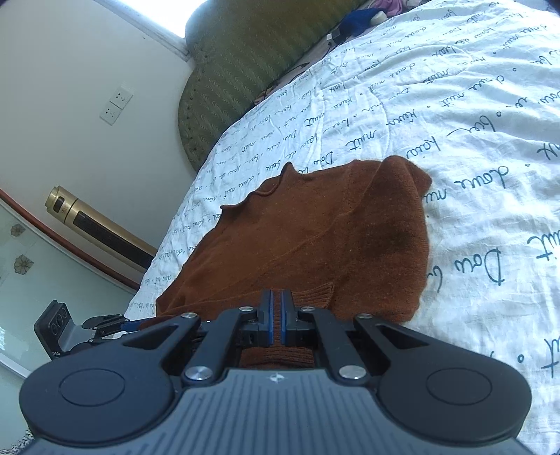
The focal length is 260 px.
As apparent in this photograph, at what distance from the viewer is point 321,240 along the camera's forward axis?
0.809ft

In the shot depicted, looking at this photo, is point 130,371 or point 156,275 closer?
point 130,371

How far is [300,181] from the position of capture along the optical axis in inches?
13.52

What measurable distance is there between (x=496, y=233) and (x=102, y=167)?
4.533ft

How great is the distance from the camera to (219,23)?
35.35 inches

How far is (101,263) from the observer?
1218 mm

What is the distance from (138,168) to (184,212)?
25.61 inches

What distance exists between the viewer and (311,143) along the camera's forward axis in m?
0.394

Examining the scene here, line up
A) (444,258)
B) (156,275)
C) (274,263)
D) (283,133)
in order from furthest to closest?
(156,275) → (283,133) → (274,263) → (444,258)

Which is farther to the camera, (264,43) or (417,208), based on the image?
(264,43)

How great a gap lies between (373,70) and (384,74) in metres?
0.030

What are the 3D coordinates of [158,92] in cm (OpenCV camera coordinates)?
(-53.9, -65.0, 100.3)

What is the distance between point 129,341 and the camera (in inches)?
2.62

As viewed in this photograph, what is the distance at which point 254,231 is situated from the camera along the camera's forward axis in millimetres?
362

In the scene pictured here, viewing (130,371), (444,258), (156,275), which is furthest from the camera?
(156,275)

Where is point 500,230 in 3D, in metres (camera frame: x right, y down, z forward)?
(0.149, -0.001, 0.125)

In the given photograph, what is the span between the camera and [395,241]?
6.70 inches

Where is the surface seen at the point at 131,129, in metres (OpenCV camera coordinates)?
(-0.674, -0.487, 1.029)

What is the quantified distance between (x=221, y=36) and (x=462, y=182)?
3.985ft

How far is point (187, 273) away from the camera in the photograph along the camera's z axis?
44.7cm

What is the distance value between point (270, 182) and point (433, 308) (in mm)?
310

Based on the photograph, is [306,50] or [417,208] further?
[306,50]

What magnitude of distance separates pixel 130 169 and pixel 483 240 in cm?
131.5
